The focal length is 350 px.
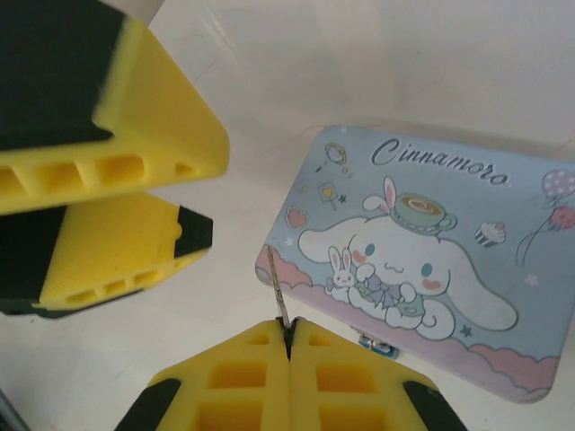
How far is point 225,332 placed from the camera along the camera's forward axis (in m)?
0.319

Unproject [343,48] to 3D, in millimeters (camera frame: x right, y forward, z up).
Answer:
(67, 398, 189)

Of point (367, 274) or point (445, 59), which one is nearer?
point (367, 274)

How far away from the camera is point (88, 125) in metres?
0.063

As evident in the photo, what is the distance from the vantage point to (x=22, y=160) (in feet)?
0.202

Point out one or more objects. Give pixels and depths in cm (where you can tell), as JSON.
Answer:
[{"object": "key", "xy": [277, 287]}, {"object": "tin", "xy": [449, 206], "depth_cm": 20.6}]

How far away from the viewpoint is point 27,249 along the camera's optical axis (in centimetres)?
12.3

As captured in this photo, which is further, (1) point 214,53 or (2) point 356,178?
(1) point 214,53

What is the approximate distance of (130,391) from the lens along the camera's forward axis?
13.19 inches

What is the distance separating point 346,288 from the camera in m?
0.213

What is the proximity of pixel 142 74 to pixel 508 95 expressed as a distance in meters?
0.321

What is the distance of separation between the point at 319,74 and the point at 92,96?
1.202ft

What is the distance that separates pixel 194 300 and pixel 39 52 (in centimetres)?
30.5

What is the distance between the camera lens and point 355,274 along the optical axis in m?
0.215

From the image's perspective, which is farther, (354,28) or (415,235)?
(354,28)

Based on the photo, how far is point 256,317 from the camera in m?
0.312

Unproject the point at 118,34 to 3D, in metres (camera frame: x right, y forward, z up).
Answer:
(-0.036, 0.076, 0.039)

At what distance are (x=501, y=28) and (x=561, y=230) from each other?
241mm
